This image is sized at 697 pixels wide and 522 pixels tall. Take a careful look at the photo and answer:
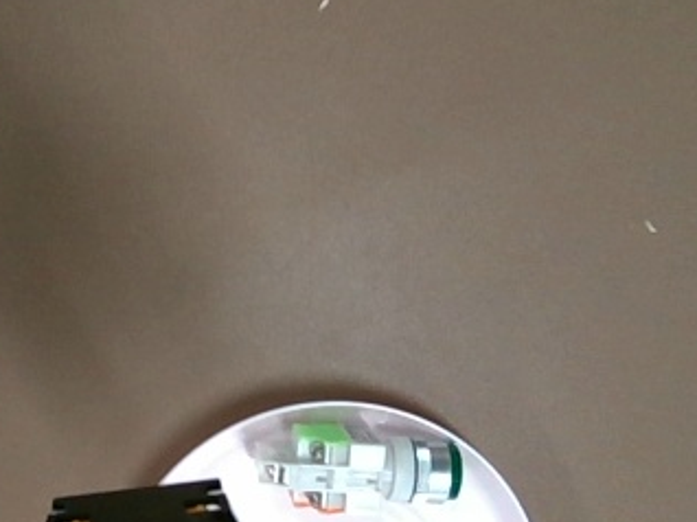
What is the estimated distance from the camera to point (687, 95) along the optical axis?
38.6cm

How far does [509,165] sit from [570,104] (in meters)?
0.04

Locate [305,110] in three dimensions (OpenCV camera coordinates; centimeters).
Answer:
(-1.9, -6.2, 35.9)

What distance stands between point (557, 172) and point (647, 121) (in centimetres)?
4.3

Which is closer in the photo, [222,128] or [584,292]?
[222,128]

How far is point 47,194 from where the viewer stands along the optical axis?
1.125 feet

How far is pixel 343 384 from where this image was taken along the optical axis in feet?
1.21

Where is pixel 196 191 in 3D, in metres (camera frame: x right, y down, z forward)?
(-0.064, -0.029, 0.353)

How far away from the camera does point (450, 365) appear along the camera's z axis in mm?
377

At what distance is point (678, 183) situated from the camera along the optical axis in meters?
0.39

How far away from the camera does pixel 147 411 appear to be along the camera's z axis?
0.36 metres

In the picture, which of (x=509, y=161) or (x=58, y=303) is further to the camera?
(x=509, y=161)

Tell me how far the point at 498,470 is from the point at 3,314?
0.23 meters

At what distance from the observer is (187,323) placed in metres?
0.36

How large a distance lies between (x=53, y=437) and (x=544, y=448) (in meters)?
0.22

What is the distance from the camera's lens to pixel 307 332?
1.198 ft

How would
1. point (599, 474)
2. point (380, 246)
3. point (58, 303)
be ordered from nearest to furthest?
point (58, 303), point (380, 246), point (599, 474)

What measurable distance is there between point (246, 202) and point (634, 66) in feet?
0.56

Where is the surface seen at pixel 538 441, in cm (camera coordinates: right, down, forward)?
(8.3, 8.0, 38.6)

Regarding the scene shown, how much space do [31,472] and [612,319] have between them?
26.2 centimetres

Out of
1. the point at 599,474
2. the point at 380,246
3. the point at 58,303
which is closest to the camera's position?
the point at 58,303

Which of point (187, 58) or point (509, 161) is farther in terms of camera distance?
point (509, 161)

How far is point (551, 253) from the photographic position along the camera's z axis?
15.00 inches
